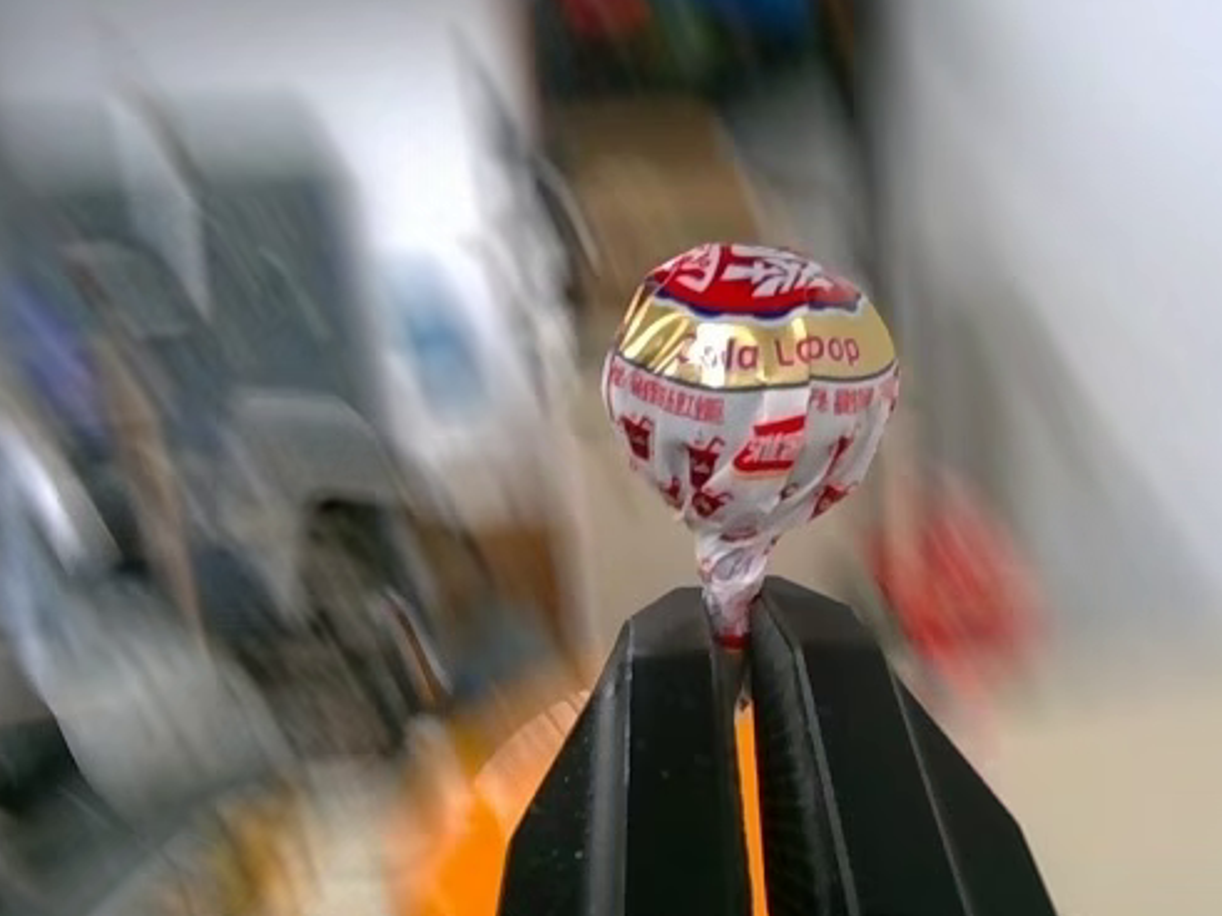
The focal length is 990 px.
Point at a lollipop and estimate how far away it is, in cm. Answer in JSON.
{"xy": [750, 384], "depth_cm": 8.7}
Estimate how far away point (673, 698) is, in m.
0.07
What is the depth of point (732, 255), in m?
0.10
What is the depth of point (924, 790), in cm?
6.7
